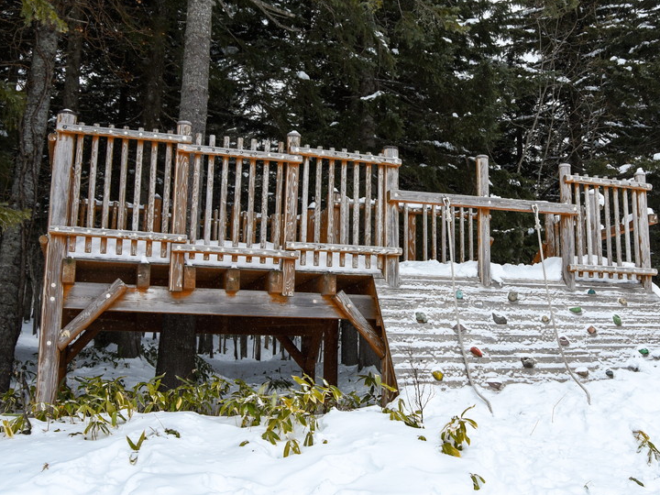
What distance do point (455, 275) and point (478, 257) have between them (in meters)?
0.54

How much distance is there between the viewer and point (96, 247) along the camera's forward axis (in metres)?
6.94

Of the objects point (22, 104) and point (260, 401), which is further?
point (22, 104)

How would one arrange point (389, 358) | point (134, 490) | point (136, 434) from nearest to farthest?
point (134, 490)
point (136, 434)
point (389, 358)

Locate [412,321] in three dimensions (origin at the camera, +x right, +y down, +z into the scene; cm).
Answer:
(86, 75, 710)

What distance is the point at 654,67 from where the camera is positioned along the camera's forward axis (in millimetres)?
14200

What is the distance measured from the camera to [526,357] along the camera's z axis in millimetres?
6941

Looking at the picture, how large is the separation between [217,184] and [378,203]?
8100mm

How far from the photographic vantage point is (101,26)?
11.7m

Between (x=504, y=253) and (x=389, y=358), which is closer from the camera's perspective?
(x=389, y=358)

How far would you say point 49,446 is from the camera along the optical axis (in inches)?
214

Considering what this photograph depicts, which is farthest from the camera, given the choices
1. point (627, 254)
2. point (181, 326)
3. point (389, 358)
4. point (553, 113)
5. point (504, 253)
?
point (553, 113)

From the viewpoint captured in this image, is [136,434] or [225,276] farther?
[225,276]

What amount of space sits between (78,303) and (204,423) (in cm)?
208

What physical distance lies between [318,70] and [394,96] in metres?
1.51

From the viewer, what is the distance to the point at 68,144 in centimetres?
696

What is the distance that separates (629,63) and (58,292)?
530 inches

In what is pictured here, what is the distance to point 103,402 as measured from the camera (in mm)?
6037

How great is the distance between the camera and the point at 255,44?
13.1 meters

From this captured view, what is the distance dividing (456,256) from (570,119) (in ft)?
30.8

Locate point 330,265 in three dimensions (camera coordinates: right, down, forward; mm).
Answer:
(20, 187, 7401)

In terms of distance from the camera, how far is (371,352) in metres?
14.2

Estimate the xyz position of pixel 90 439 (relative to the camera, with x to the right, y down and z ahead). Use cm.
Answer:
(-179, 145, 559)
